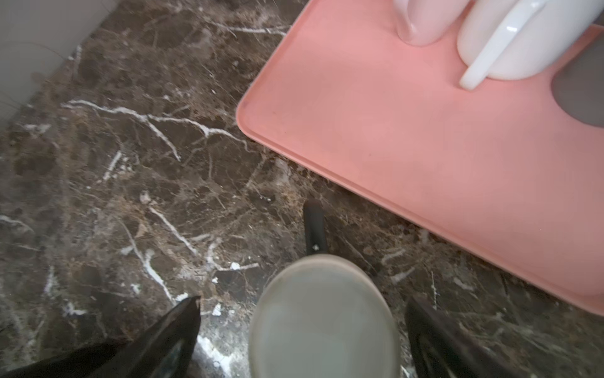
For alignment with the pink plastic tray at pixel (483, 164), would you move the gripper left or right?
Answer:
Right, I think.
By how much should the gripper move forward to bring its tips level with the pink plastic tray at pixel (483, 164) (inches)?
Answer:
5.0 in along the approach axis.
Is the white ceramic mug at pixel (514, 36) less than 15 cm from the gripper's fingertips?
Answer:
no
